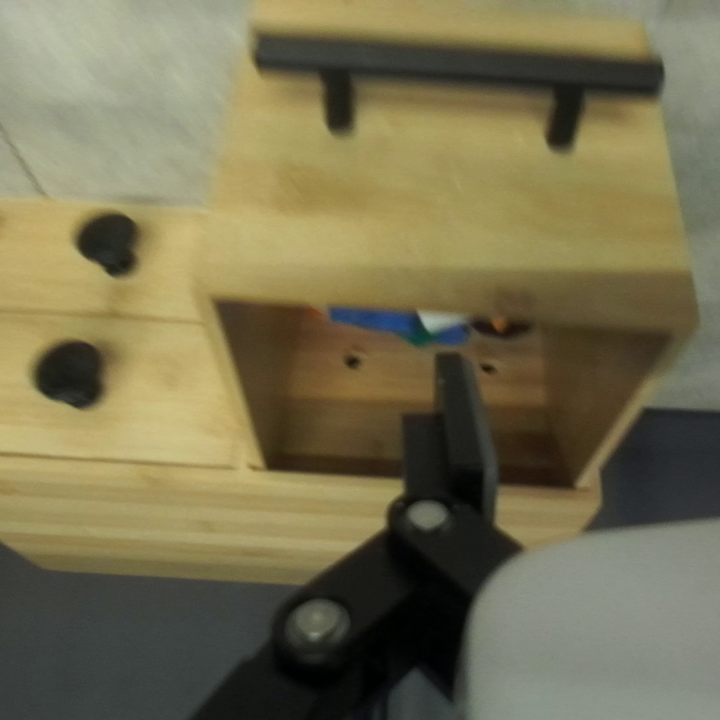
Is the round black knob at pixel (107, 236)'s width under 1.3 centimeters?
No.
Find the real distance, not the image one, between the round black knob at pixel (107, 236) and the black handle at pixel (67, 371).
Somewhere around 7.6 centimeters.
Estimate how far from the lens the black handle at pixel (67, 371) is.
Somewhere near 32.6 centimeters.
